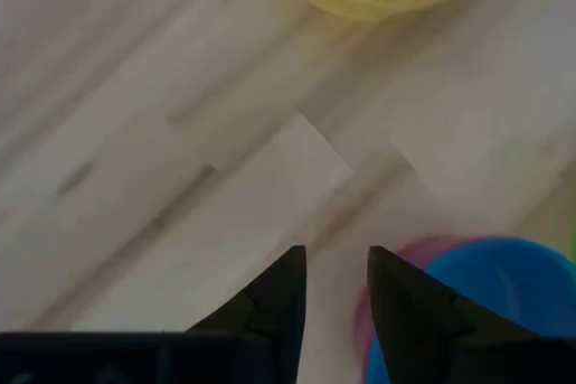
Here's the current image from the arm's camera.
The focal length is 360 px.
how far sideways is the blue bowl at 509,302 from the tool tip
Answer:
105 mm right.
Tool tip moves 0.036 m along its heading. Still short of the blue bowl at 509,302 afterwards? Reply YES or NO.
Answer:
YES.
